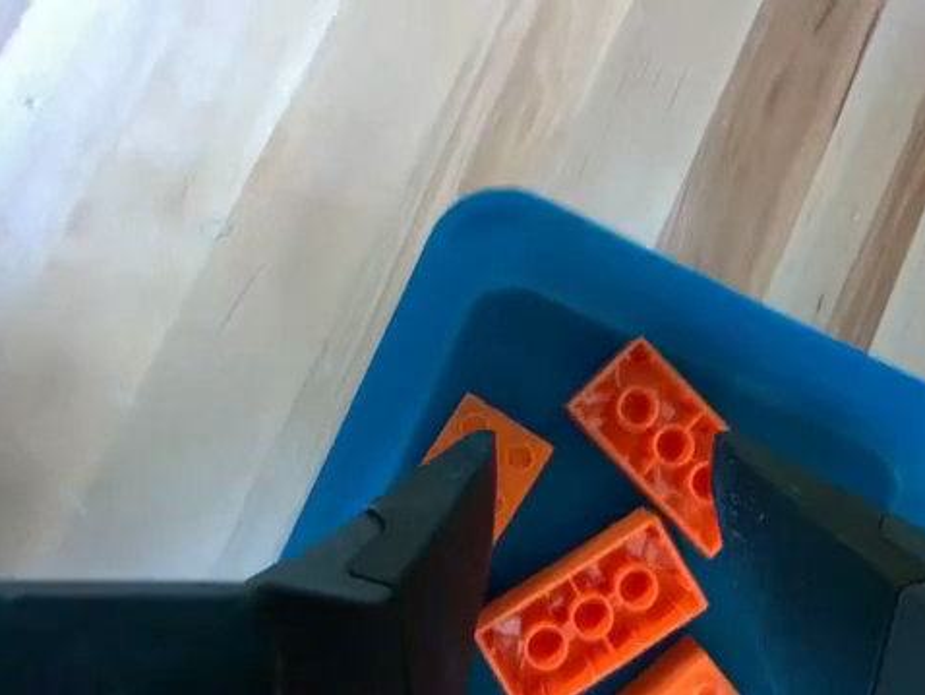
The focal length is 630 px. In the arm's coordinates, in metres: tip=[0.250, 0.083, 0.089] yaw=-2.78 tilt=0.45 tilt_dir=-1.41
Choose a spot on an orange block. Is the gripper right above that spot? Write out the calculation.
Orange block: pixel (641, 413)
Spot straight below the gripper: (561, 439)
Offset right in the picture ≈ 0.023 m
Offset up in the picture ≈ 0.008 m
Picture right, in the arm's axes = (cos(yaw), sin(yaw)) = (cos(-2.78), sin(-2.78)) = (-0.935, -0.354)
Picture up, in the arm's axes = (-sin(yaw), cos(yaw)) = (0.354, -0.935)
Move = offset right · picture right + offset up · picture up = 0.023 · (-0.935, -0.354) + 0.008 · (0.354, -0.935) = (-0.019, -0.016) m
New position = tip + move = (0.250, 0.083) + (-0.019, -0.016) = (0.231, 0.067) m
Length of the move = √((-0.019)² + (-0.016)²) = 0.025 m
Lined up (within 0.02 m)? 0.025 ≥ 0.02, so no
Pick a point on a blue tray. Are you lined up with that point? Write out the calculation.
Blue tray: pixel (535, 291)
Spot straight below the gripper: (561, 439)
Offset right in the picture ≈ -0.009 m
Offset up in the picture ≈ 0.048 m
Picture right, in the arm's axes = (cos(yaw), sin(yaw)) = (cos(-2.78), sin(-2.78)) = (-0.935, -0.354)
Picture up, in the arm's axes = (-sin(yaw), cos(yaw)) = (0.354, -0.935)
Move = offset right · picture right + offset up · picture up = -0.009 · (-0.935, -0.354) + 0.048 · (0.354, -0.935) = (0.025, -0.042) m
New position = tip + move = (0.250, 0.083) + (0.025, -0.042) = (0.275, 0.041) m
Length of the move = √(0.025² + (-0.042)²) = 0.049 m
Lined up (within 0.02 m)? 0.049 ≥ 0.02, so no
